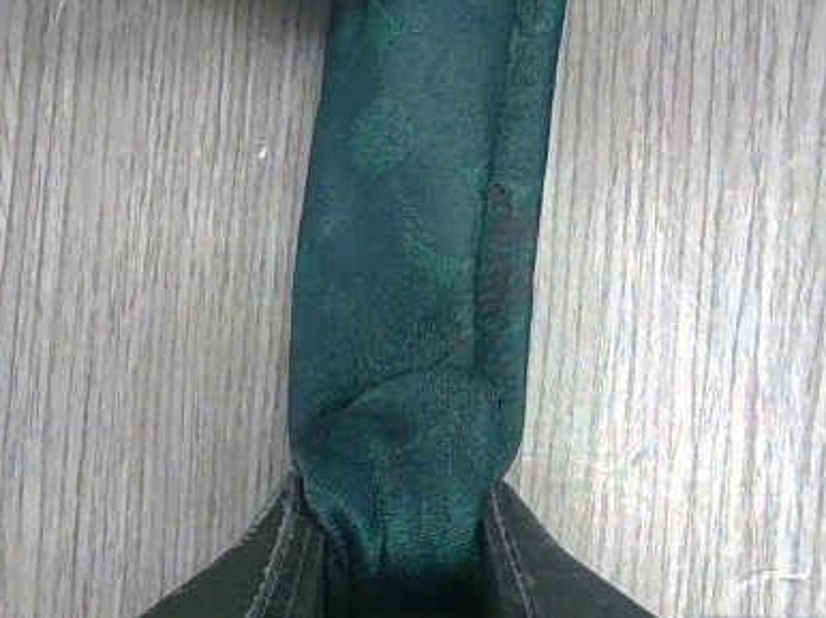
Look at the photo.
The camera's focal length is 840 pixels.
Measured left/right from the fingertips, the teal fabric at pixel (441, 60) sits 0.7 cm right.
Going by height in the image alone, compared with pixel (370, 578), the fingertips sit higher.
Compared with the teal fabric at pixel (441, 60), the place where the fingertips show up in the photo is lower.
